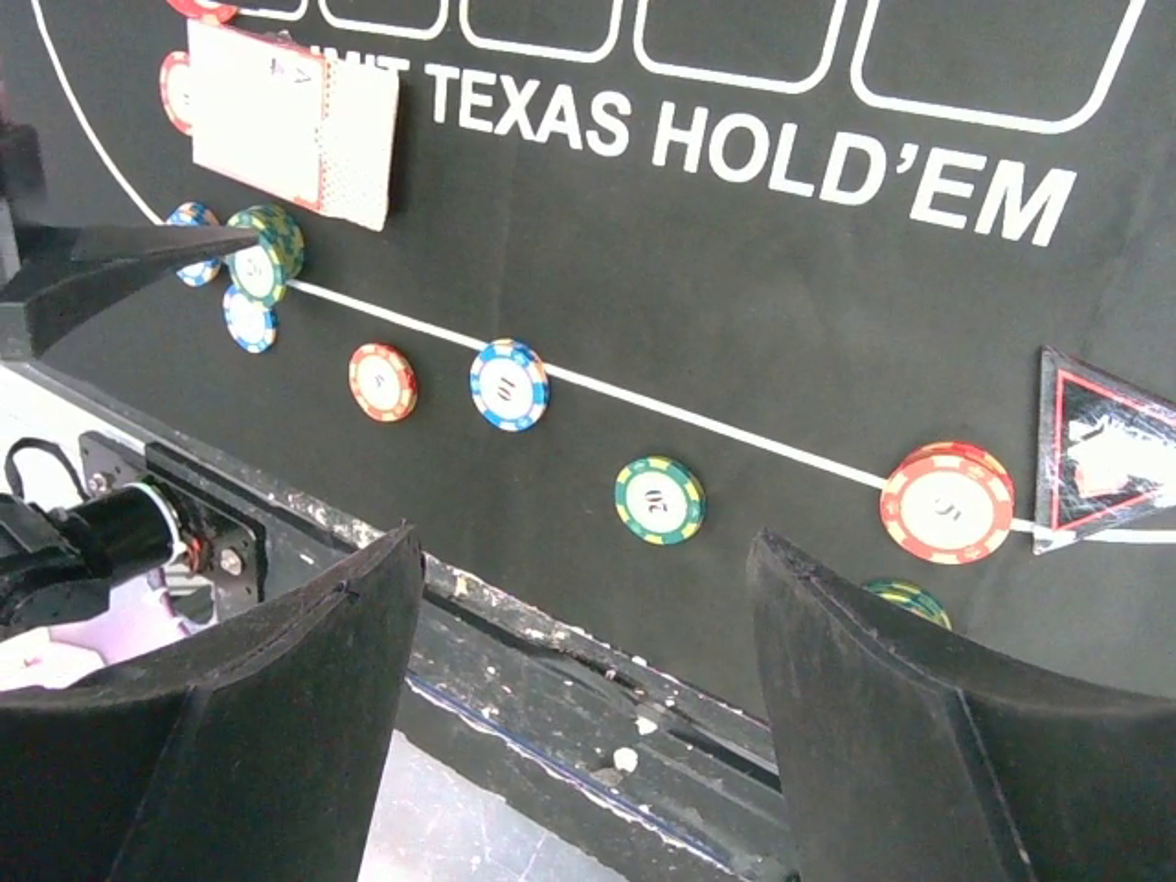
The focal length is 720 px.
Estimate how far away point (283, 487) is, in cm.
45.5
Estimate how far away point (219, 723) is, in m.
0.068
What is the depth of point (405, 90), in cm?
31.4
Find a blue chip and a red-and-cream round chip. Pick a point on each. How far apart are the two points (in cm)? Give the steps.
Blue chip: at (508, 377), depth ≈ 32.6 cm
Red-and-cream round chip: at (381, 372), depth ≈ 36.4 cm
Difference in the image plane ≈ 6.9 cm
Depth difference = 36.4 - 32.6 = 3.8 cm
Total distance = √(difference in the image plane² + depth difference²) = √(6.9² + 3.8²) = 7.9 cm
